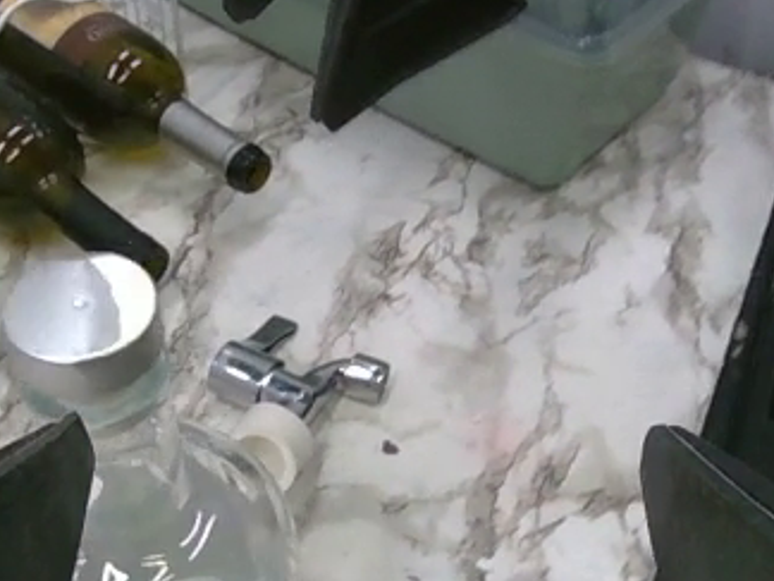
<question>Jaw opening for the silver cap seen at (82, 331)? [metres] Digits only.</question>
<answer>0.030</answer>
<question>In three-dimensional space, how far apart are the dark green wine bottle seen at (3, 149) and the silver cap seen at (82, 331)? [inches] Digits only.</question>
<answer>14.1</answer>
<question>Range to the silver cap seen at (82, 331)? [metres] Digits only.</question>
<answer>0.193</answer>
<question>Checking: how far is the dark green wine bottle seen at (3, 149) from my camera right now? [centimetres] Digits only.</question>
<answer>50.3</answer>
